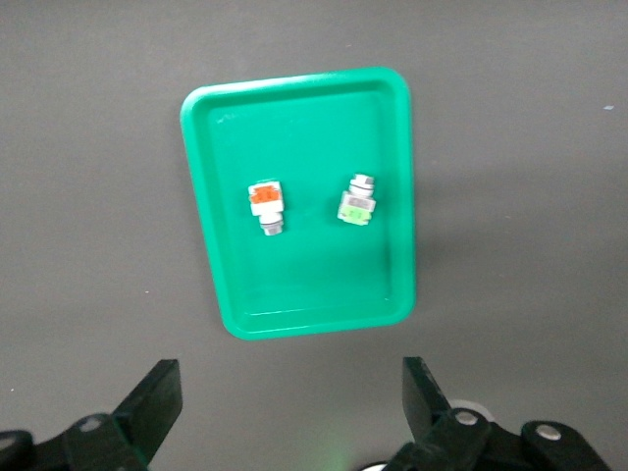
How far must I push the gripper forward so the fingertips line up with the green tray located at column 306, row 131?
About 32.1 cm
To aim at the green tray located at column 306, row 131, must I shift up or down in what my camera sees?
Up
